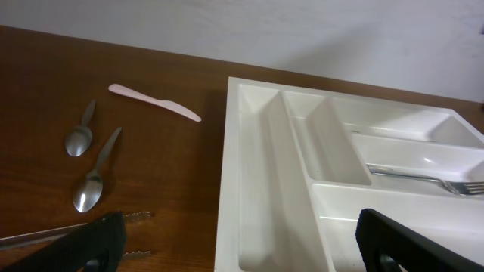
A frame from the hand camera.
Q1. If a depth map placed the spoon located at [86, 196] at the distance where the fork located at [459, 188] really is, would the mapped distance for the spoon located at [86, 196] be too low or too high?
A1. too high

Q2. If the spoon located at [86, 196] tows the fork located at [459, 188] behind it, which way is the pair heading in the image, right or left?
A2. left

